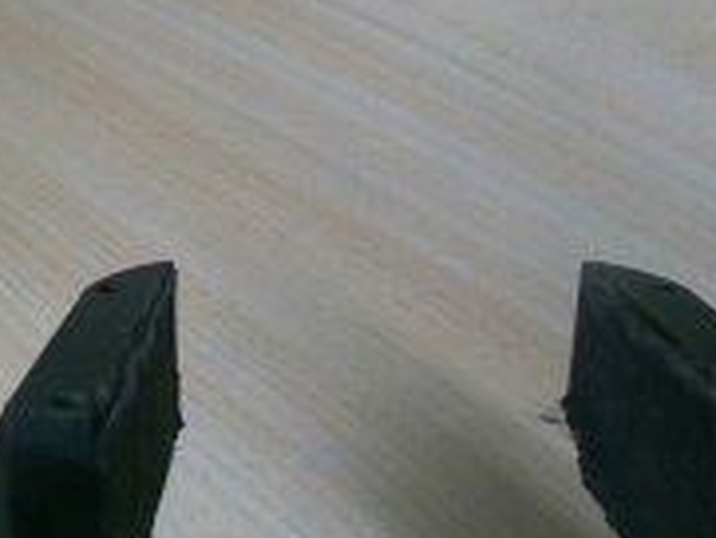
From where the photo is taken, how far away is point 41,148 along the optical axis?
181 mm

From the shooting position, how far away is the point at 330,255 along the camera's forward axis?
0.154 meters

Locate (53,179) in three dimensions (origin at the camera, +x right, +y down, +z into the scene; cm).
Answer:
(-6.4, -1.9, 17.7)

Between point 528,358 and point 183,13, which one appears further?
point 183,13

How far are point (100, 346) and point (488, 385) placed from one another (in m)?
0.075

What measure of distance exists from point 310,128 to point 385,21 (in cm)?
2.6

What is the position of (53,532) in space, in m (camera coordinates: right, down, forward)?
(-0.025, 0.022, 0.069)

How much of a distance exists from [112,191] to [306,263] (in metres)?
0.046

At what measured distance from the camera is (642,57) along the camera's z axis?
0.151 metres

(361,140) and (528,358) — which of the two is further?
(361,140)

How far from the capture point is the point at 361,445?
0.462ft

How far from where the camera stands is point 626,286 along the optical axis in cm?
9.0

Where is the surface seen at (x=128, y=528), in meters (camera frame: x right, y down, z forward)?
(-0.020, 0.023, 0.075)

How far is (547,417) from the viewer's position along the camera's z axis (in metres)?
0.135

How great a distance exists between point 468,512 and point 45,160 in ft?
0.371

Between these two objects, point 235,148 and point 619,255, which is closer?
point 619,255

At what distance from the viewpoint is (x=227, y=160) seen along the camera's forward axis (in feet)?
0.546

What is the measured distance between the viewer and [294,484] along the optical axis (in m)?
0.142

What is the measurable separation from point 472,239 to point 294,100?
46mm

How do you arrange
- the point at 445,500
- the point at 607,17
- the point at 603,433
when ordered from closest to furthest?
1. the point at 603,433
2. the point at 445,500
3. the point at 607,17

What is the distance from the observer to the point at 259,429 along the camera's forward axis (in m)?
0.146

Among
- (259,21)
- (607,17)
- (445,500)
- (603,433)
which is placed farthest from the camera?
(259,21)

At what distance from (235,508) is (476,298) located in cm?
5.3
